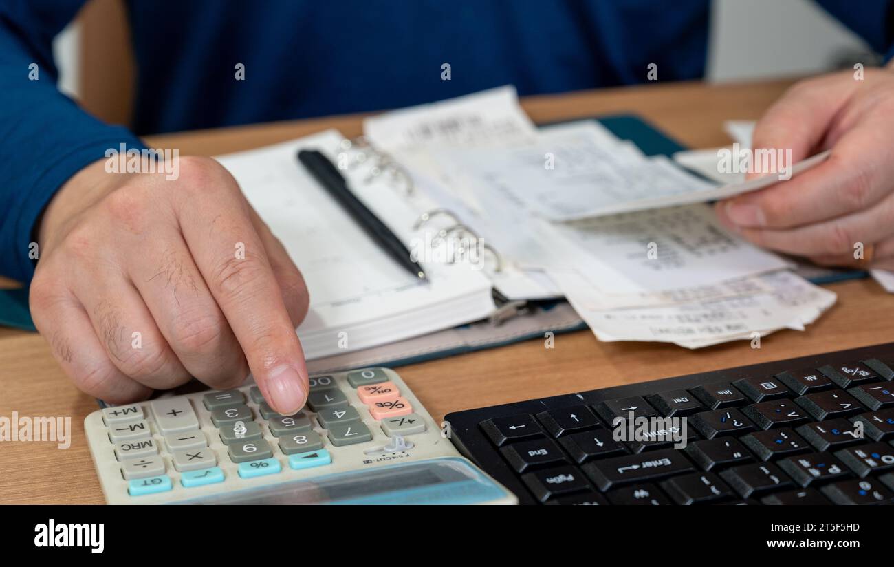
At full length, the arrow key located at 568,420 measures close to 1.9 centimeters.
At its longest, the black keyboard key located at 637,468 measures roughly 3.2 centimeters.
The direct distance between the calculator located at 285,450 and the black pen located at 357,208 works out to 20.4 centimeters.
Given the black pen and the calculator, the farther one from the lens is the black pen.
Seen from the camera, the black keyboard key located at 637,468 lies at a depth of 43.9 centimeters.
